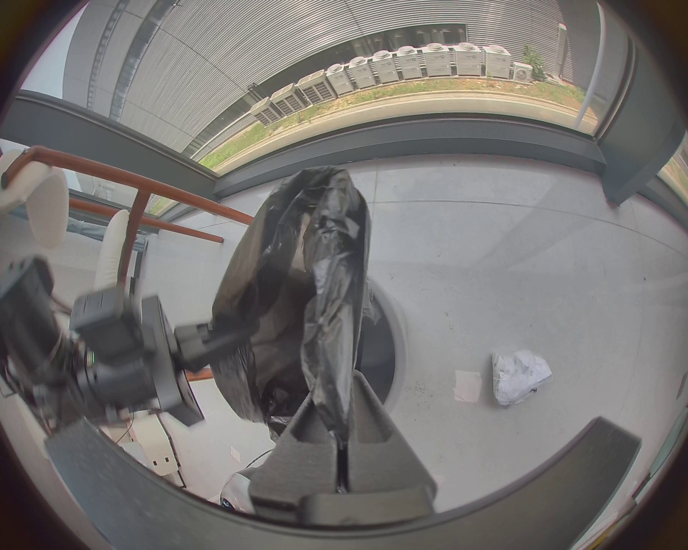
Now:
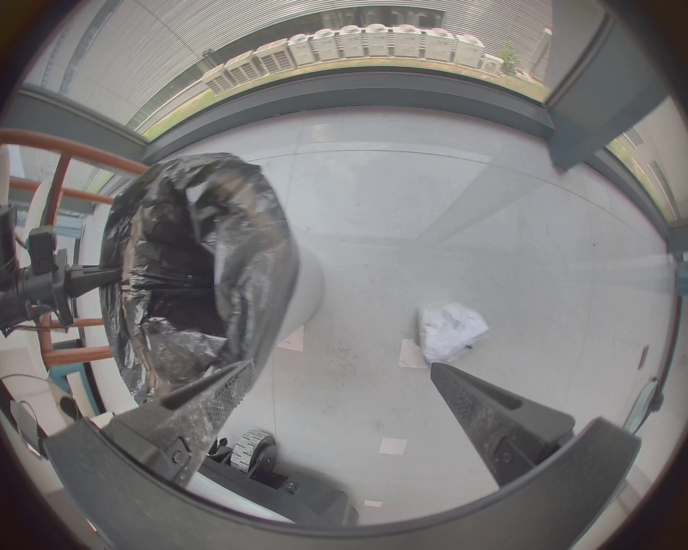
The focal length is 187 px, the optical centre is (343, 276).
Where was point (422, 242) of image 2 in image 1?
[497, 293]
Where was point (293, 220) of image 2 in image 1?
[377, 268]
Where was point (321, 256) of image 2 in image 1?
[404, 303]
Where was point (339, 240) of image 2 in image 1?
[422, 289]
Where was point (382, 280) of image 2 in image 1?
[461, 327]
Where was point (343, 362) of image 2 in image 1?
[418, 400]
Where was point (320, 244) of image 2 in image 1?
[404, 292]
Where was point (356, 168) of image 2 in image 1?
[435, 220]
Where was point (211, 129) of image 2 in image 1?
[285, 172]
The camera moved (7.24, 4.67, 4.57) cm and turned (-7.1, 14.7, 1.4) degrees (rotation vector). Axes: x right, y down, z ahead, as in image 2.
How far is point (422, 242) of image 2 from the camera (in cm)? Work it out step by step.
Same point in image 1: (497, 293)
Lens distortion: too large to triangulate
Depth by eye ≈ 32.8 cm
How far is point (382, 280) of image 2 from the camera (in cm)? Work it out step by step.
Same point in image 1: (461, 327)
Lens distortion: too large to triangulate
Depth by eye ≈ 34.1 cm
